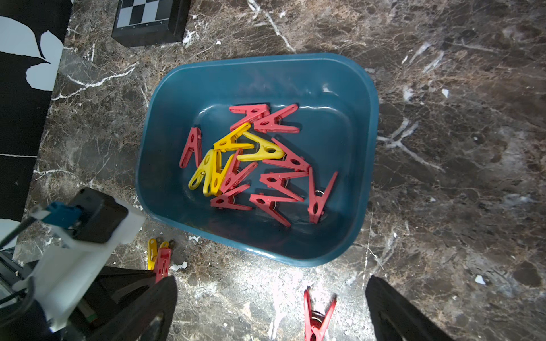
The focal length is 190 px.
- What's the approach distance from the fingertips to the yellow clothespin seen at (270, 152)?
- approximately 15.7cm
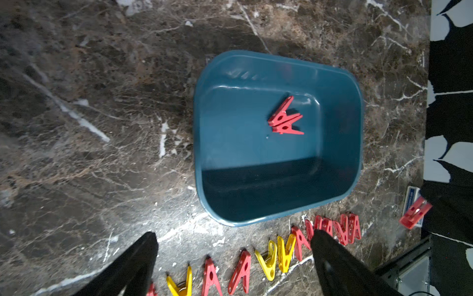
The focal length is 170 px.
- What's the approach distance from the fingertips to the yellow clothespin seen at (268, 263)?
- approximately 9.0cm
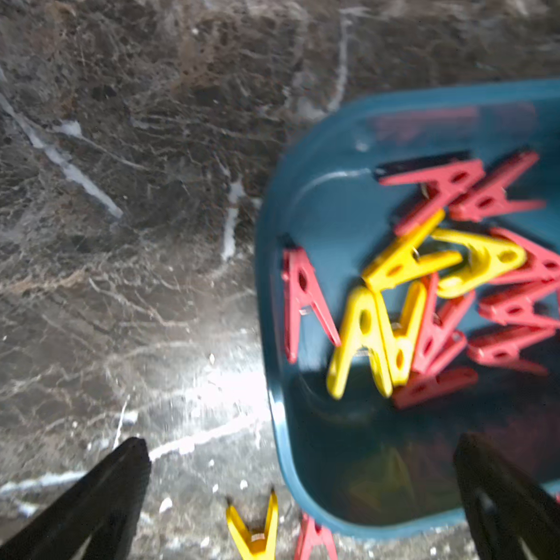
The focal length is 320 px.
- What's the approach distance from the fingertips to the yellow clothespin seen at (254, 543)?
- approximately 3.8cm
